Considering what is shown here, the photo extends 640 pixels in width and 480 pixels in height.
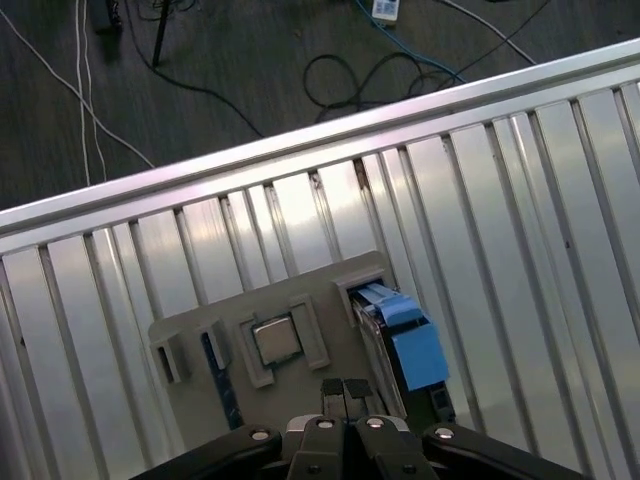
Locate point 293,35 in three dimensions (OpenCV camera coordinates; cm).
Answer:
(-7.3, -63.4, 119.5)

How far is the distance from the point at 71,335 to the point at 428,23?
1274 millimetres

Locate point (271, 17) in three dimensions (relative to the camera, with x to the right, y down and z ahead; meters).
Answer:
(-0.140, -0.690, 1.196)

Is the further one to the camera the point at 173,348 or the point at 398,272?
the point at 398,272

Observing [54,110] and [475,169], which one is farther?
[54,110]

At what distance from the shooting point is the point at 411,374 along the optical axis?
7.08 inches

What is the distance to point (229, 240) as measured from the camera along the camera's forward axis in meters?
0.341

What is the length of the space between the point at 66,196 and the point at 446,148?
13.10 inches

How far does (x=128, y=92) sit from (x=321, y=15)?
2.064ft

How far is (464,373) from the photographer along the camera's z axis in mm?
342

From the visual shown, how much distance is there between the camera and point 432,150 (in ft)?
1.134

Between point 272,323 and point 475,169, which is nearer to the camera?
point 272,323

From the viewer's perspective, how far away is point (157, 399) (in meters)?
0.337

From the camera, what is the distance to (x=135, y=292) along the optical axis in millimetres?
338

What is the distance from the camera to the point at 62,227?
33.7cm

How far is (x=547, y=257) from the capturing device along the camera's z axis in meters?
0.345

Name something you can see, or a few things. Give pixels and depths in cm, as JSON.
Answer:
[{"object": "disk", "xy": [409, 341], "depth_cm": 18.1}, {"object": "holder", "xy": [215, 324], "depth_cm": 31.8}, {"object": "square chip", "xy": [275, 341], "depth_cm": 32.0}]

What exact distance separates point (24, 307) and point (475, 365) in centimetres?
39.0
